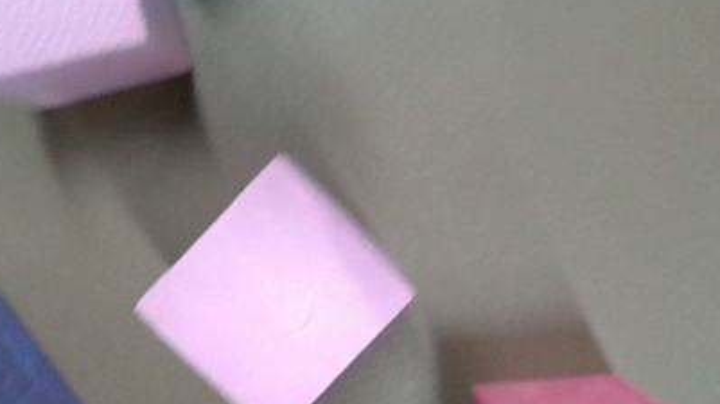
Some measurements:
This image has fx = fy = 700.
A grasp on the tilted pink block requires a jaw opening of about 7 cm.
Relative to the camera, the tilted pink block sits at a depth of 21 cm.
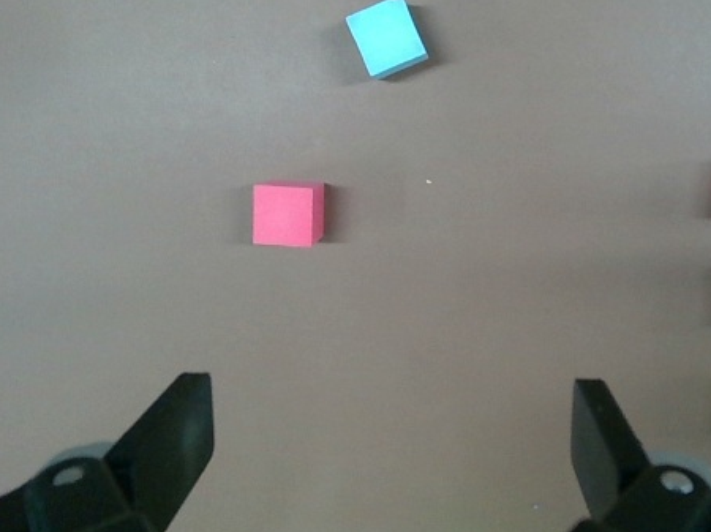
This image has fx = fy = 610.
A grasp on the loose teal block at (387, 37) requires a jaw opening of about 6 cm.
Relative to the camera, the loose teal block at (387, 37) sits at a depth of 58 cm.
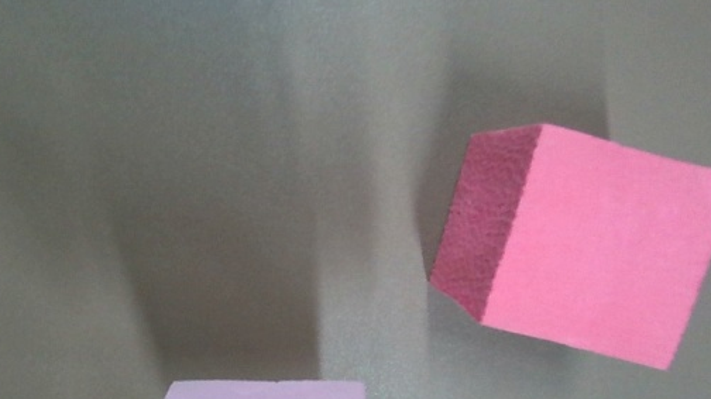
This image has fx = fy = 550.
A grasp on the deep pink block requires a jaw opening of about 6 cm.
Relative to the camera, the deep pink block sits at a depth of 15 cm.
